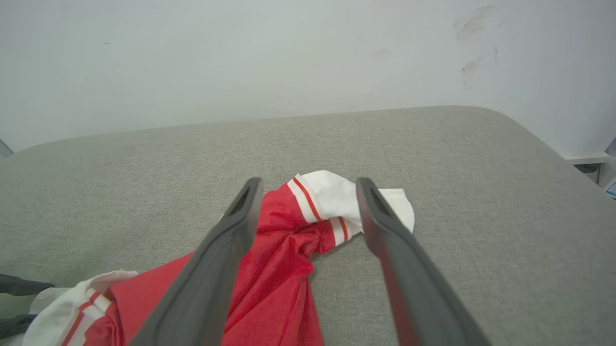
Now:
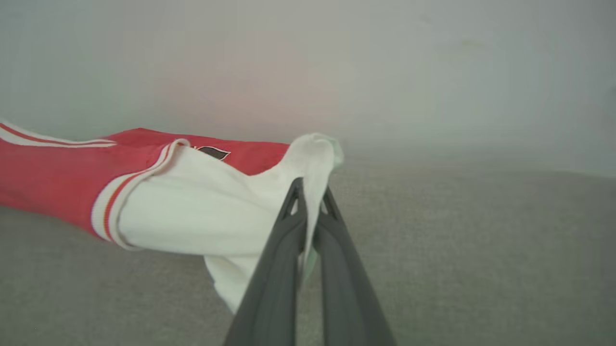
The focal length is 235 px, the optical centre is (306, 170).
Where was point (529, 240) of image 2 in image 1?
[428, 117]
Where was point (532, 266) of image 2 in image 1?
[428, 123]
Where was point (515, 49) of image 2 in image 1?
[421, 44]
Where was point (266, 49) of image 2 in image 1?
[289, 54]
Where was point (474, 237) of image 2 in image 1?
[402, 118]
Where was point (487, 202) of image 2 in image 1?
[410, 110]
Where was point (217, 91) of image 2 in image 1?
[258, 82]
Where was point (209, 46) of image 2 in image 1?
[256, 55]
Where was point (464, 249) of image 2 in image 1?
[397, 121]
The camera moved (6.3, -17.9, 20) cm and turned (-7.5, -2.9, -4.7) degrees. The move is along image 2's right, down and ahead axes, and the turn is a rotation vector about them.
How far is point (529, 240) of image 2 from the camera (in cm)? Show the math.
Match in image 1: (428, 117)
Lens distortion: too large to triangulate
Depth by eye ≈ 17.7 cm
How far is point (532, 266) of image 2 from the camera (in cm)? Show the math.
Match in image 1: (428, 123)
Lens distortion: too large to triangulate
Depth by eye ≈ 16.2 cm
